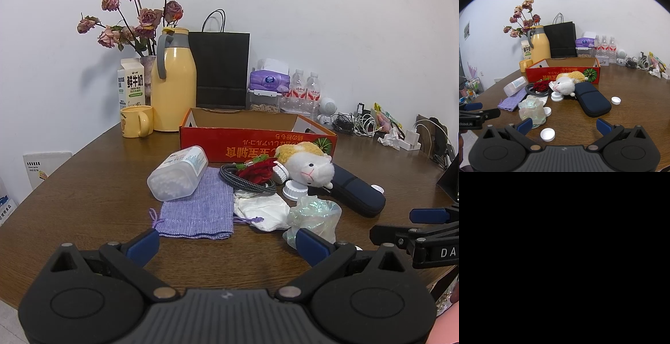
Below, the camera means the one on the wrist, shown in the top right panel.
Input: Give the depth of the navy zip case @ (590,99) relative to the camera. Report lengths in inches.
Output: about 9.5 in
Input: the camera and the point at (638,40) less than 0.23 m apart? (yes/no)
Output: no
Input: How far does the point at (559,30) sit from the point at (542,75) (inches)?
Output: about 17.2 in
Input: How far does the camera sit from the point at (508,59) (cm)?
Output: about 95.9 cm
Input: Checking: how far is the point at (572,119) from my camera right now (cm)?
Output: about 22.6 cm
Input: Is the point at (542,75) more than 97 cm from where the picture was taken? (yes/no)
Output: no
